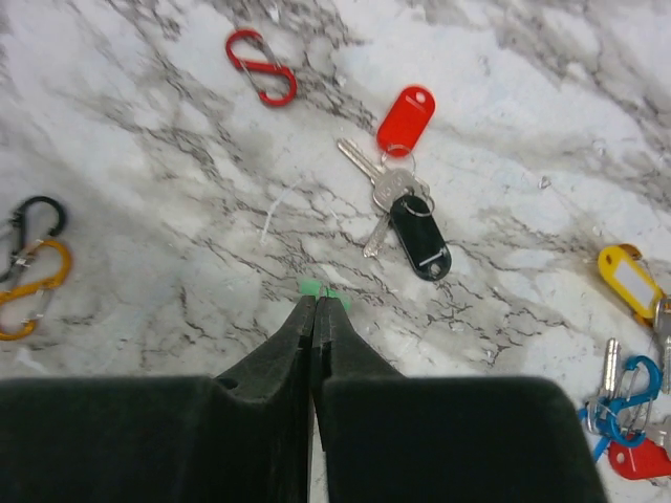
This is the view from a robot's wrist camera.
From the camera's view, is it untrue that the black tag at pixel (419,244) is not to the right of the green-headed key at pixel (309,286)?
yes
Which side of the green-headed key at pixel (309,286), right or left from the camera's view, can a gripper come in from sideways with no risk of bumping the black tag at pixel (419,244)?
left
